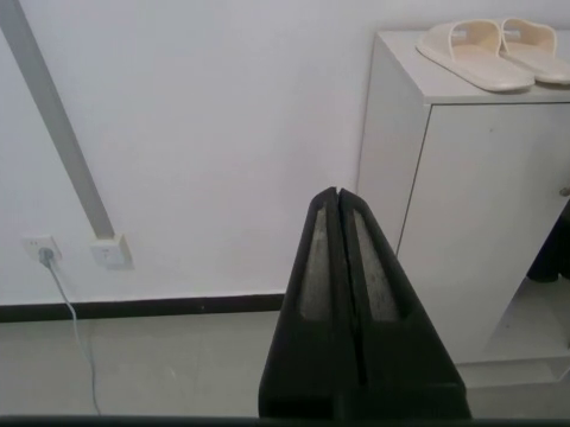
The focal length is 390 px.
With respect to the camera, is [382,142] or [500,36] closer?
[500,36]

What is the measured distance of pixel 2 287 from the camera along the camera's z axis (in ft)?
3.063

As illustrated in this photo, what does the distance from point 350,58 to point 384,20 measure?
0.076 metres

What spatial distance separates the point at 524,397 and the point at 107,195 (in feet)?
3.390

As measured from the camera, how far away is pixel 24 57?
624 millimetres

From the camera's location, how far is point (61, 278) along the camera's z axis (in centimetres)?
91.9

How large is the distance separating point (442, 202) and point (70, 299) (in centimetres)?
89.5

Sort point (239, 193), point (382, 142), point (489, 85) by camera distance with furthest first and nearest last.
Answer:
point (239, 193) → point (382, 142) → point (489, 85)

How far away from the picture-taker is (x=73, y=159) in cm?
72.1

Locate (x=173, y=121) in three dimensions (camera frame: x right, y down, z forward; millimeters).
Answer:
(-194, -162, 694)

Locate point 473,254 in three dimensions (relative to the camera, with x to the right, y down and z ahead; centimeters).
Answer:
(28.2, 6.1, 56.2)

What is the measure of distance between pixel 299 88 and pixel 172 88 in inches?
8.40

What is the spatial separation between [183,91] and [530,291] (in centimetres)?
89.5

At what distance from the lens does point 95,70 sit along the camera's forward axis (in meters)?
0.641

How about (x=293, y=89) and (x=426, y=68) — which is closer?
(x=426, y=68)

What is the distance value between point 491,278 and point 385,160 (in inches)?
10.26

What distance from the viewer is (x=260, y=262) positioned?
91.5 cm

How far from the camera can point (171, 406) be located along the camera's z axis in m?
0.866

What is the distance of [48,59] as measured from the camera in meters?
0.633

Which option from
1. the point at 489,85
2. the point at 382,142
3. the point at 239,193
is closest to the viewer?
the point at 489,85

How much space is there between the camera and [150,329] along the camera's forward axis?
3.233 feet

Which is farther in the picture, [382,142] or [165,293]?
[165,293]

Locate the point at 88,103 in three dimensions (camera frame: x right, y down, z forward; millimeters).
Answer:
(-330, -186, 672)
